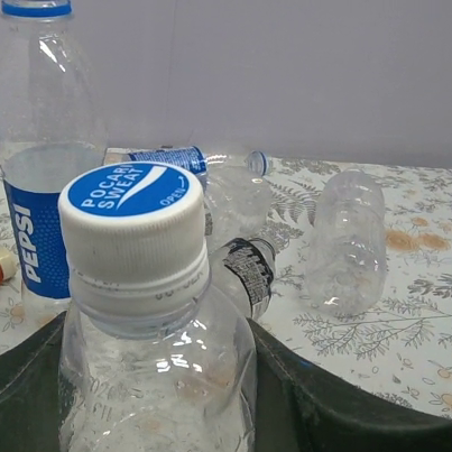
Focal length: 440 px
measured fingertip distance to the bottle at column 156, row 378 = 0.04 metres.
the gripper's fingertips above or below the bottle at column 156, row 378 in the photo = Above.
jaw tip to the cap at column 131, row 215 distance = 0.07 metres.
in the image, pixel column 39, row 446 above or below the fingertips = Below.
